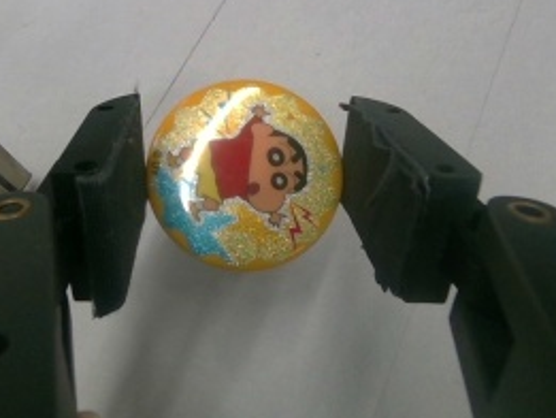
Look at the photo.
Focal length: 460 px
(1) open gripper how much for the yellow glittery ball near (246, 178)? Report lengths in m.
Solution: The width across the yellow glittery ball near (246, 178) works out to 0.039 m.
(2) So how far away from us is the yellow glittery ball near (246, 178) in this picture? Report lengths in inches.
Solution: The distance from the camera to the yellow glittery ball near (246, 178) is 3.6 in.
